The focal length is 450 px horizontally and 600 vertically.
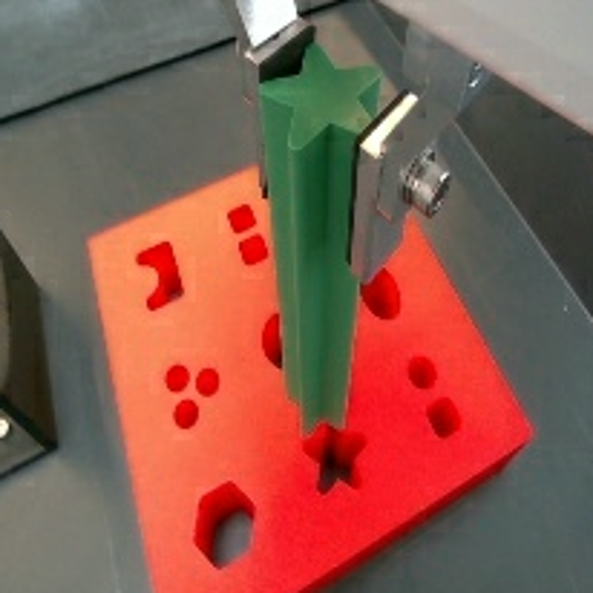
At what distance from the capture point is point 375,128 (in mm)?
107

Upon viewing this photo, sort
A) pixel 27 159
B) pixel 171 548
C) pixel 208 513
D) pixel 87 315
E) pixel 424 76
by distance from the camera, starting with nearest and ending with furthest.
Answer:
pixel 424 76 < pixel 171 548 < pixel 208 513 < pixel 87 315 < pixel 27 159

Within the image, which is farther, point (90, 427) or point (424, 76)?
point (90, 427)

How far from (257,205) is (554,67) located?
0.290 metres

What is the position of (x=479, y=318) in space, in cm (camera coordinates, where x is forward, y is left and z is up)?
(36.1, -14.8, -1.3)

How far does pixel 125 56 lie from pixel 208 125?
4.64 inches

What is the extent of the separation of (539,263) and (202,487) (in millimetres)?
309

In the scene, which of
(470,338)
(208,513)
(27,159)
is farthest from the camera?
(27,159)

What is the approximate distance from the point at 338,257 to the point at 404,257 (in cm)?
18.8

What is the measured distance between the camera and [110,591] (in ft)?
0.924

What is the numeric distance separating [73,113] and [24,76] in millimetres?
56

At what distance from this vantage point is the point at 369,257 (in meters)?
0.124

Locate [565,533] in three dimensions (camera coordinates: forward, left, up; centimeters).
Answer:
(29.2, -17.9, -11.8)

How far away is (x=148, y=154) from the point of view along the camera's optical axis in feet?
1.454

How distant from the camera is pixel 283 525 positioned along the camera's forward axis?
9.86 inches

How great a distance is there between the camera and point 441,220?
1.323 ft

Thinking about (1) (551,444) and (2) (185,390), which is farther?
(1) (551,444)

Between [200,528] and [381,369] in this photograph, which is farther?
[381,369]

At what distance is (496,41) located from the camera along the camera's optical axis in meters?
0.070

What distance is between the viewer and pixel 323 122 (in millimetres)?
120

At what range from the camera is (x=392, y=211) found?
11.2 centimetres

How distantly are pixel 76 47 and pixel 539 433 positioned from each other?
513 millimetres

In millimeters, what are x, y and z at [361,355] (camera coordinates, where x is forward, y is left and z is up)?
(293, -42, -29)
